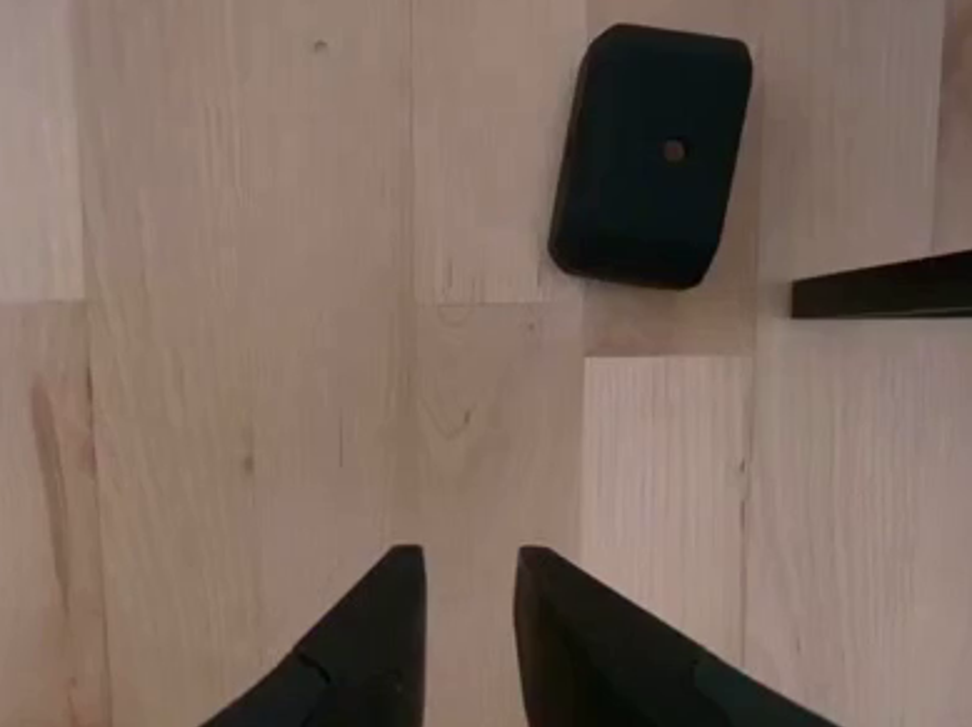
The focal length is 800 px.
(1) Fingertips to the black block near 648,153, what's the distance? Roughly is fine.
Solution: About 5 in
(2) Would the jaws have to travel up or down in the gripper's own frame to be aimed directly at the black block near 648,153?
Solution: Up
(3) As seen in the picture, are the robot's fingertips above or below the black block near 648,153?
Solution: Below
